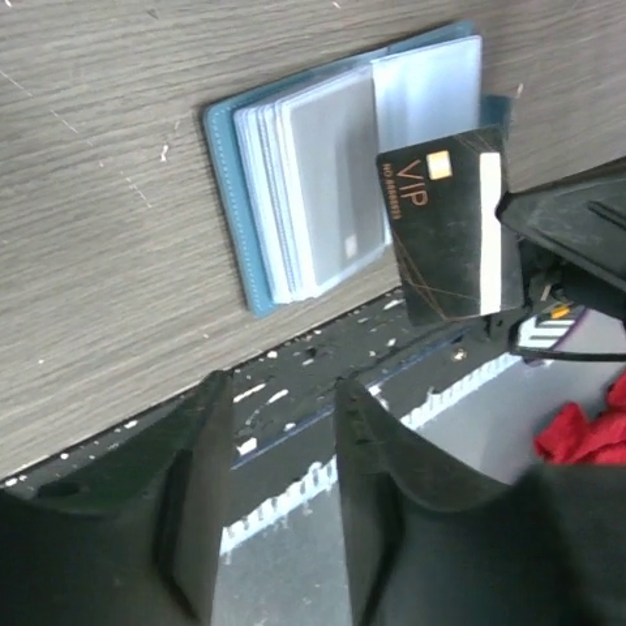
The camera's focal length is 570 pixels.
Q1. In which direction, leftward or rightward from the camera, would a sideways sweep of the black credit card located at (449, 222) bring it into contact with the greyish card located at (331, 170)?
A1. leftward

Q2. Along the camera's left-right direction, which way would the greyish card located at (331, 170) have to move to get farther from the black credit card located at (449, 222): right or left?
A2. left

